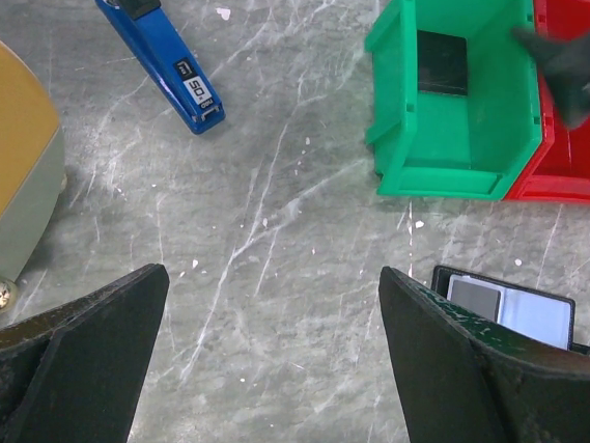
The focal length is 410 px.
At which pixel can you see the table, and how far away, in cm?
[269, 182], 35.2 cm

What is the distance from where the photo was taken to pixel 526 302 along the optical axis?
387 mm

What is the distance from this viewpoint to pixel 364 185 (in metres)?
0.372

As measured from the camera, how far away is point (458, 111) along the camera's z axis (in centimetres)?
40.3

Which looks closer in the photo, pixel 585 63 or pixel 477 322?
pixel 477 322

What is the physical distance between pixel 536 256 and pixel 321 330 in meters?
0.233

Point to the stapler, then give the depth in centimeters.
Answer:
(160,52), 30.0 centimeters

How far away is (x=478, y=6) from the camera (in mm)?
359

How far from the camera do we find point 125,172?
326 millimetres

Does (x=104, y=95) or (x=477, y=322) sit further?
(x=104, y=95)

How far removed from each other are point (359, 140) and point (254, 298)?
171mm

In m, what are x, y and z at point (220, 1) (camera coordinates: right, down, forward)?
(-0.067, -0.196, 0.361)

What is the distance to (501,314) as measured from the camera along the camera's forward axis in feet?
1.248

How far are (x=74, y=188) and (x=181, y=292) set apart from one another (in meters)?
0.118

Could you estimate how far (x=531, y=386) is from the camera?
0.064 metres

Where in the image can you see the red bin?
(580, 171)

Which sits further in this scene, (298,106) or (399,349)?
(298,106)

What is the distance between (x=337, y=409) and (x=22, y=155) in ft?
0.972

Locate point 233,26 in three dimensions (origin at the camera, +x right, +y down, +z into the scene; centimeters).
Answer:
(-5.5, -17.4, 36.1)

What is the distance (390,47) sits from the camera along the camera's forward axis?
1.143 ft
